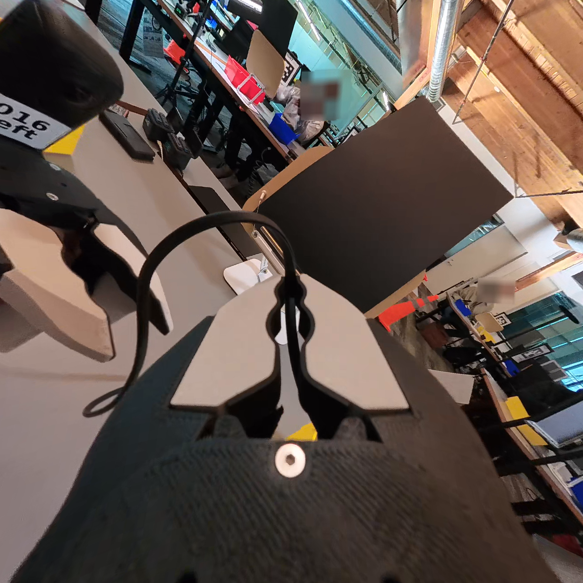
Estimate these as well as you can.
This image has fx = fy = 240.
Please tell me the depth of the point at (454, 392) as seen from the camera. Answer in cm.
Its depth is about 229.7 cm.

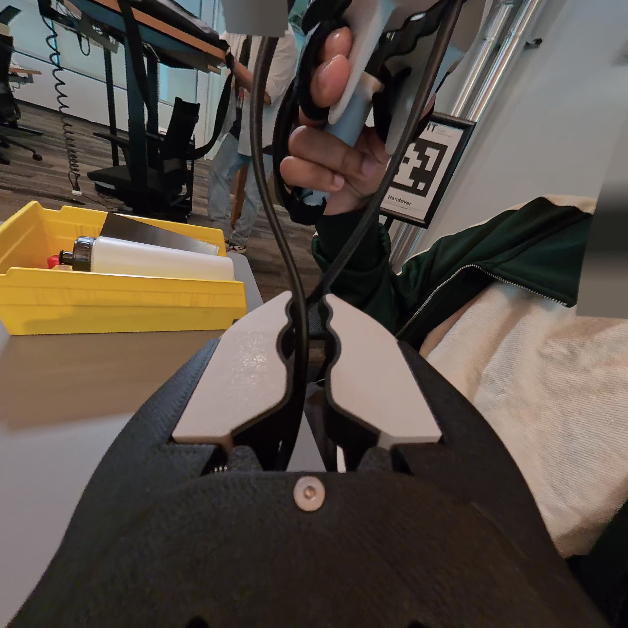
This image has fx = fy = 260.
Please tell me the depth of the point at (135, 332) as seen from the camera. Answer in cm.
Its depth is about 38.6 cm.

